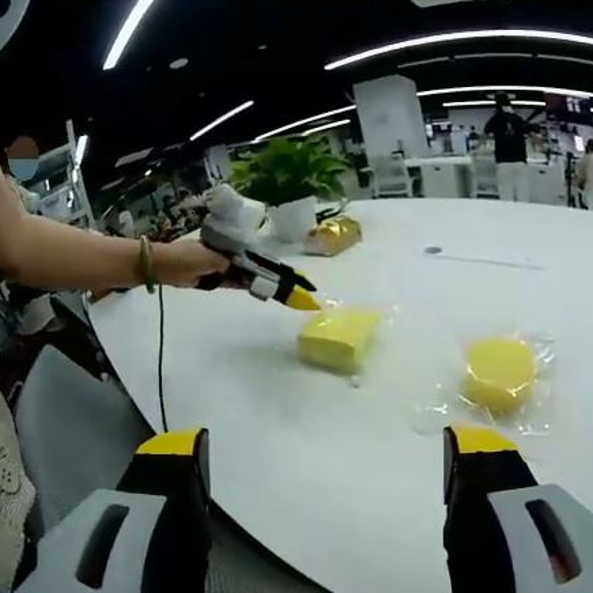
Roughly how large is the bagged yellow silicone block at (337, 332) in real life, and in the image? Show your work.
True size ≈ 8.2 cm
Edges: (326, 368), (346, 308)
Size in the image = sqrt((346 - 326)^2 + (368 - 308)^2) = 63 px
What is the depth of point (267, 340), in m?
0.438
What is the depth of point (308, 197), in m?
0.811
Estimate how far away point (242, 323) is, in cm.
50.3
